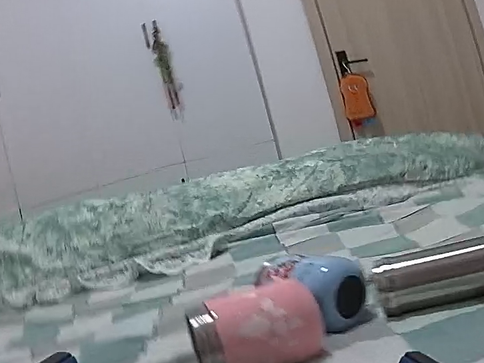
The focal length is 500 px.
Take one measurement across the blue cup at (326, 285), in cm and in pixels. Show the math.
Real span ≈ 11.9 cm
Edges: (281, 256), (367, 313)
Span in the image = √((367 − 281)² + (313 − 256)²) = 103 px
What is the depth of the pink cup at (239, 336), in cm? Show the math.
Real span ≈ 12.0 cm
Edges: (195, 351), (319, 310)
Span in the image = √((319 − 195)² + (351 − 310)²) = 131 px
Depth = focal length × real span / span in the image = 500 × 12.0 / 131 = 45.8 cm
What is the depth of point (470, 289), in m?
0.483
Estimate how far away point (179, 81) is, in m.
2.311
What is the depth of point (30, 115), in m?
2.313
